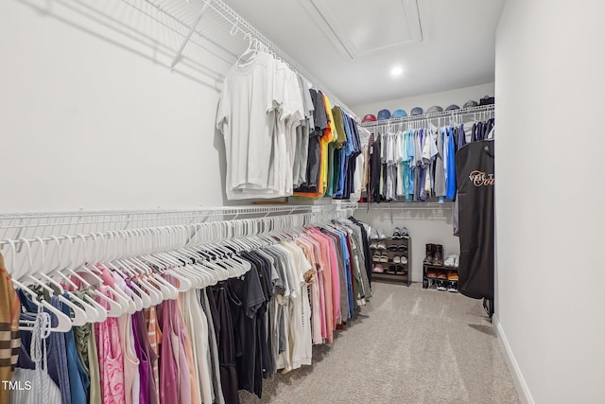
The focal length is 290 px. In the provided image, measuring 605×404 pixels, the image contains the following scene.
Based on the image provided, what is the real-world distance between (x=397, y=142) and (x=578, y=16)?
299cm

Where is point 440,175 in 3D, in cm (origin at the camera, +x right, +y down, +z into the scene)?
(182, -35, 376)

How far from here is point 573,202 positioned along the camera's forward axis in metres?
1.09

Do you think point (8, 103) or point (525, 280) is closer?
point (8, 103)

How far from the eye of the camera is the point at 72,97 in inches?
56.1

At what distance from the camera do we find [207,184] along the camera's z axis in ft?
7.29

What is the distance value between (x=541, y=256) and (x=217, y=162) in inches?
85.1

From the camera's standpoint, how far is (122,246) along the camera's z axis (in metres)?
1.56

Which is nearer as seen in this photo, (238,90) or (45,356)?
(45,356)

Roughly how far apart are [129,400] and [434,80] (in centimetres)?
443

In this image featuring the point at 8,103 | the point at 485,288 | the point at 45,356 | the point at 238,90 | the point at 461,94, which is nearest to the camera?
the point at 45,356

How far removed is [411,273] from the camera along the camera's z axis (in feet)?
14.8

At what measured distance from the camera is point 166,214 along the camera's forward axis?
188 centimetres

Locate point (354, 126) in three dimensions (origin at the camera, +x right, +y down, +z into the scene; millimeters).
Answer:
(538, -790, 2988)

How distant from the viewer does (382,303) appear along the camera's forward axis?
11.5 feet

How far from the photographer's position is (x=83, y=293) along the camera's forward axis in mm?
1033

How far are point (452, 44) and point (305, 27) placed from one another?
5.14 feet

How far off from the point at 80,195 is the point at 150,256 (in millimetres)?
476

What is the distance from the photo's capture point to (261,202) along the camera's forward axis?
9.02 ft

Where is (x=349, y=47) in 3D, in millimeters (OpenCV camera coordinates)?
(491, -1617, 3004)

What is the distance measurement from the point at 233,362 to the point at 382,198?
3.30 metres

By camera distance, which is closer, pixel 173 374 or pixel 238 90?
pixel 173 374

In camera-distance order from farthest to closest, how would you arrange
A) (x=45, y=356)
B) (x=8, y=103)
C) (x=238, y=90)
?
(x=238, y=90) → (x=8, y=103) → (x=45, y=356)
